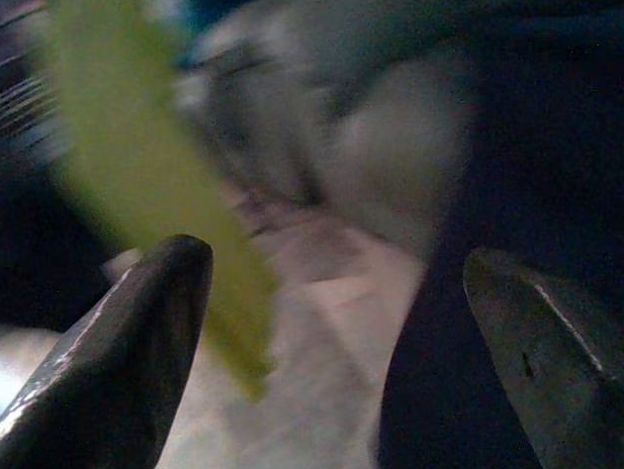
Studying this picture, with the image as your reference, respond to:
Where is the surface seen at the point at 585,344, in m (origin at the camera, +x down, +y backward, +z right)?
(0.017, -0.060, 0.042)

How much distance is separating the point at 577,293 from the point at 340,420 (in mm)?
808

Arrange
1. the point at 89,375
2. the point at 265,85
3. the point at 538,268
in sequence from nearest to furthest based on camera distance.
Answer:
the point at 89,375 < the point at 538,268 < the point at 265,85

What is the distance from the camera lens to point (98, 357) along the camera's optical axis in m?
0.06

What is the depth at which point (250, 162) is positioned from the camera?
0.96 metres

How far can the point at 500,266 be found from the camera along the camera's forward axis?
0.09 meters

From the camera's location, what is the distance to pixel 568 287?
2.80 inches

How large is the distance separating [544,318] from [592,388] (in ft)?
0.04

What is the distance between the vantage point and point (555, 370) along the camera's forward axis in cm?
6.7

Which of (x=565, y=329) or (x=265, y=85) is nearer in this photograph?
(x=565, y=329)

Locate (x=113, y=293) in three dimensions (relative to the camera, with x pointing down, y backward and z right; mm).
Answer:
(10, -68, -34)

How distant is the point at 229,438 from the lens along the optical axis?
2.713 feet

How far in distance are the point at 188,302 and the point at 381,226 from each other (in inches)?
27.84

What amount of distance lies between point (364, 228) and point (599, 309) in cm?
73.9

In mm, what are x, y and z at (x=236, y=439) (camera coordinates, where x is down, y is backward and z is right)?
(424, -822, -155)

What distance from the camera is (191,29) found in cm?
87.2

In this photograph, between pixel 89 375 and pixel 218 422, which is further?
pixel 218 422

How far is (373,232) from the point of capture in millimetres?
793

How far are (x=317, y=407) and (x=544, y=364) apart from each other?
81.9 cm

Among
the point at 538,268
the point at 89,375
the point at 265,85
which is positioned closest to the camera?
the point at 89,375

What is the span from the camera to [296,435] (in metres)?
0.80

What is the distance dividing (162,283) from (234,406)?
886mm

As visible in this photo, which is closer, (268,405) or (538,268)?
(538,268)
